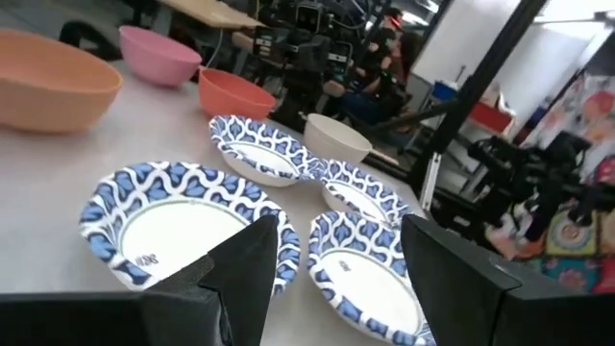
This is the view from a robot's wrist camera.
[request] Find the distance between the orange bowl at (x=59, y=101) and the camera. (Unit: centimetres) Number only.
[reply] 30.7
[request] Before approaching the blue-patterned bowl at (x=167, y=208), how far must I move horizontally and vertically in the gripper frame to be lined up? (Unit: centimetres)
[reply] left: 16.1, down: 8.8
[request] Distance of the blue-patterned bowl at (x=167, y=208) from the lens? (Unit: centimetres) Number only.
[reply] 32.6
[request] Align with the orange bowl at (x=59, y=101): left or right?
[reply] left
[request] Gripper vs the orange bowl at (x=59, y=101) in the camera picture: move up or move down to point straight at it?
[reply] up
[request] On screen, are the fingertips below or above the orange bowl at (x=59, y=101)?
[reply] below
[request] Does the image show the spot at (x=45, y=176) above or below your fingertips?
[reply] above
